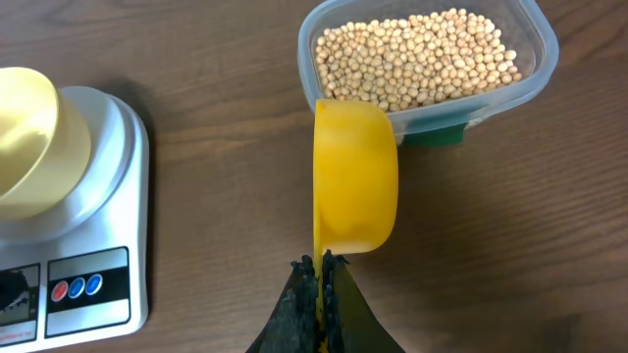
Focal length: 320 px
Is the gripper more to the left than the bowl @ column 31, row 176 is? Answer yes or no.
No.
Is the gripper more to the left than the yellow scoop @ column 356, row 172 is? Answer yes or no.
Yes.
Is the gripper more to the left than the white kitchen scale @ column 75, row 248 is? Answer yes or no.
No.
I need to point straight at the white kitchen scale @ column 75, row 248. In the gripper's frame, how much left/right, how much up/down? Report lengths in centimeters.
It's 18 centimeters to the left and 8 centimeters down in the gripper's frame.
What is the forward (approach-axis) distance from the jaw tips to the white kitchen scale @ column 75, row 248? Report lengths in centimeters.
13 centimeters.
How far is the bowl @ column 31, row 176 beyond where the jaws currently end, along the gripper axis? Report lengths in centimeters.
11 centimeters.
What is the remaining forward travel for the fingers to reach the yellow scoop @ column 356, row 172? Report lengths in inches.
1 inch.
